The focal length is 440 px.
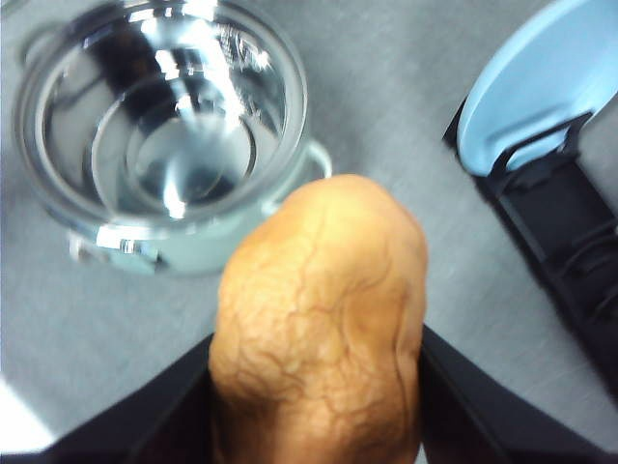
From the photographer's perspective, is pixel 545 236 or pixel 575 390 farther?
pixel 545 236

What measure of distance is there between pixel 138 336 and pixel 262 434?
392 mm

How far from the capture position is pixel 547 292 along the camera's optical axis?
1.498 feet

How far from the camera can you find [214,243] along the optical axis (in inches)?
14.33

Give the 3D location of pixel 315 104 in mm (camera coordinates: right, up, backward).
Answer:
(-3, 150, -522)

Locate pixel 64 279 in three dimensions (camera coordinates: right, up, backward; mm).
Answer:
(-259, -50, -449)

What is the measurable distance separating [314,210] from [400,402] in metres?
0.043

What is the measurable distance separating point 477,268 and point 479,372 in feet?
1.286

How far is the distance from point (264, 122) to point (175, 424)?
15.88 inches

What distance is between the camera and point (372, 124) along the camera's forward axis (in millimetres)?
516

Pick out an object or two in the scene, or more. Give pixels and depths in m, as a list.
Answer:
- tabletop [406,115]: 0.521 m
- steamer [173,242]: 0.340 m
- blue plate [541,88]: 0.436 m
- black rack [560,242]: 0.466 m

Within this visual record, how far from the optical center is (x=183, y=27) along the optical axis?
0.408 meters

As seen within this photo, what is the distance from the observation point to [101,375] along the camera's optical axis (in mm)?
421

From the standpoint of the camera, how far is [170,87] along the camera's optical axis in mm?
463

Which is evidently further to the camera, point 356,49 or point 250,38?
point 356,49

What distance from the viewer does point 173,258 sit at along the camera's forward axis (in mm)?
373

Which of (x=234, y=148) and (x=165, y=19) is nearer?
(x=165, y=19)

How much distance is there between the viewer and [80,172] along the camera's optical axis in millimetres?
406
